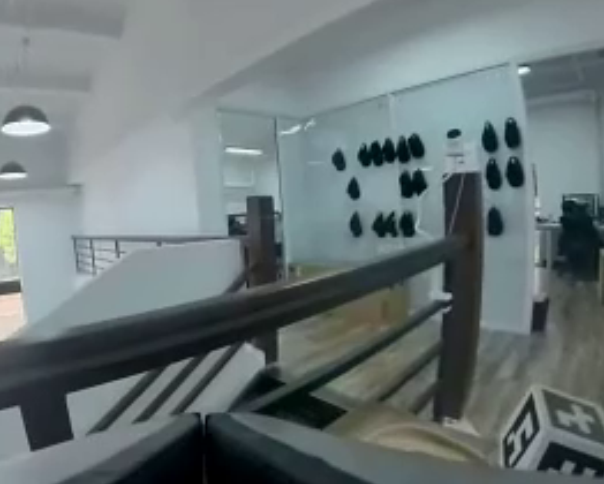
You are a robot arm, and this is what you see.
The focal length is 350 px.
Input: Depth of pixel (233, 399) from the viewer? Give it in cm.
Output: 222.4 centimeters
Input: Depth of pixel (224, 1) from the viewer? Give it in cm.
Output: 226.8 centimeters
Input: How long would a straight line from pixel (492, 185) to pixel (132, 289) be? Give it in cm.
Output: 307.3 centimeters
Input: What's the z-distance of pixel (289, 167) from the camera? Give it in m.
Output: 4.243 meters
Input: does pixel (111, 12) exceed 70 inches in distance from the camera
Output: yes
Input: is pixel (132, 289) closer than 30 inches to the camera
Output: no
